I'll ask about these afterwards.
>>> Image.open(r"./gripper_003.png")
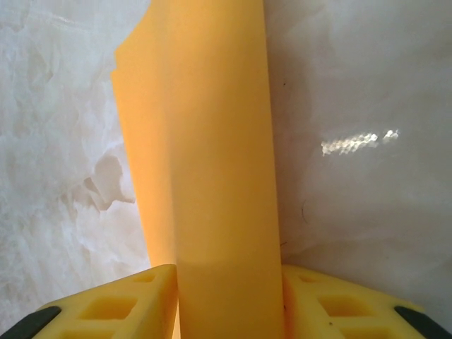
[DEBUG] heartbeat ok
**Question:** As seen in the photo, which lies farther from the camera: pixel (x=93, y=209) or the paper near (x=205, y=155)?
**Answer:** I'd go with pixel (x=93, y=209).

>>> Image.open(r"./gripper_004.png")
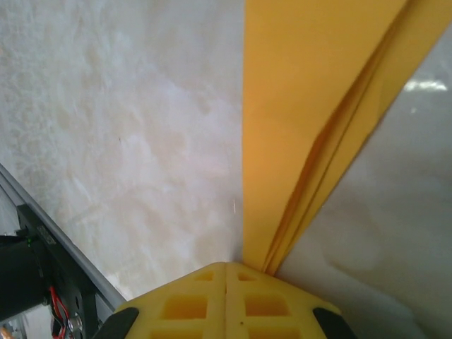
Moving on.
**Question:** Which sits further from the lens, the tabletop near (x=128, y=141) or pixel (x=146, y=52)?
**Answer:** The tabletop near (x=128, y=141) is the more distant one.

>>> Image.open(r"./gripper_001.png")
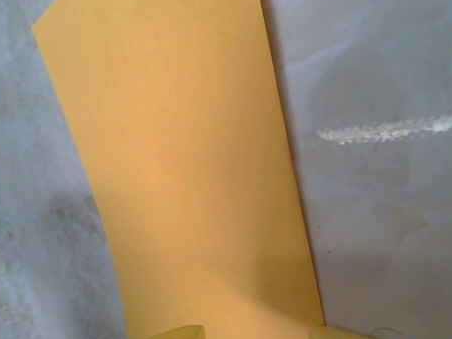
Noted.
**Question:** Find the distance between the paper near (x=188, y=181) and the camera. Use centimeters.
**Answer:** It's roughly 11.1 cm from the lens.

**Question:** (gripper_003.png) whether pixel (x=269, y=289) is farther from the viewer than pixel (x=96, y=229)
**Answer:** nope

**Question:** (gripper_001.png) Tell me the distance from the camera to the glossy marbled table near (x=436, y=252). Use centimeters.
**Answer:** I'd estimate 6.6 cm.

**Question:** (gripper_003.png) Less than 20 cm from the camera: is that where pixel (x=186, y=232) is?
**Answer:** yep

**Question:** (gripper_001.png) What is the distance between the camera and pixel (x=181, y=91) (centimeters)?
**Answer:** About 10.6 cm.

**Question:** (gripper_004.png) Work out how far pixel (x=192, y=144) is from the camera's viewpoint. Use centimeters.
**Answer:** About 9.5 cm.

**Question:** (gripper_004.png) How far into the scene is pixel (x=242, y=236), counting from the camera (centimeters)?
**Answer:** Roughly 8.7 cm from the viewpoint.

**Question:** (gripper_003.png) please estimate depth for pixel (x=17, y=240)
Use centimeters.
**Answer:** I'd say 24.3 cm.

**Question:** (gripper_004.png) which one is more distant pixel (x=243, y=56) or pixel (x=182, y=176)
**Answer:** Pixel (x=182, y=176) is deeper.

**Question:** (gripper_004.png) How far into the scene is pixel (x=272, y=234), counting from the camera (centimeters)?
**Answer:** Estimated at 7.7 cm.

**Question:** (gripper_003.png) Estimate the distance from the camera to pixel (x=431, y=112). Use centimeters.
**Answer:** Around 6.3 cm.

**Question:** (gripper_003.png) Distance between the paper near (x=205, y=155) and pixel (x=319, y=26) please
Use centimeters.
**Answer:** I'd say 4.6 cm.

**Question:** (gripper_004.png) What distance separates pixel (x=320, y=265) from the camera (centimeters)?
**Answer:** Its depth is about 7.0 cm.

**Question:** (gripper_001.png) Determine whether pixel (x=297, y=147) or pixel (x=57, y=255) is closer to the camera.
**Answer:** I'd say pixel (x=297, y=147).

